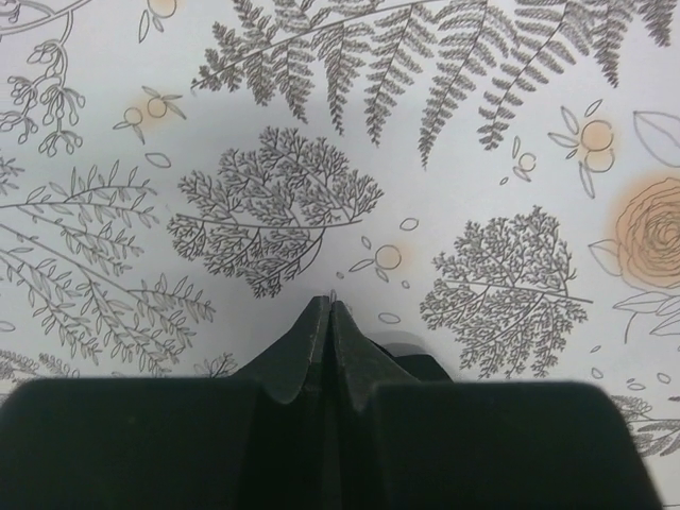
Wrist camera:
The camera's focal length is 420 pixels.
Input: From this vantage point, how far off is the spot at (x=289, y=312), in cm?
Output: 15.3 centimeters
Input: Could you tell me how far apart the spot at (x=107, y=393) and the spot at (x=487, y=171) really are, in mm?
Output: 137 millimeters
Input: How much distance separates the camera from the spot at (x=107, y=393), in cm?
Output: 3.3 centimeters
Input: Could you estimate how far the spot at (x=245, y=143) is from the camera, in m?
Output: 0.143 meters
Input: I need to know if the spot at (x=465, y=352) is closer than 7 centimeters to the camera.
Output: no
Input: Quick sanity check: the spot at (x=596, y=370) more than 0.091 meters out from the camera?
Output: yes
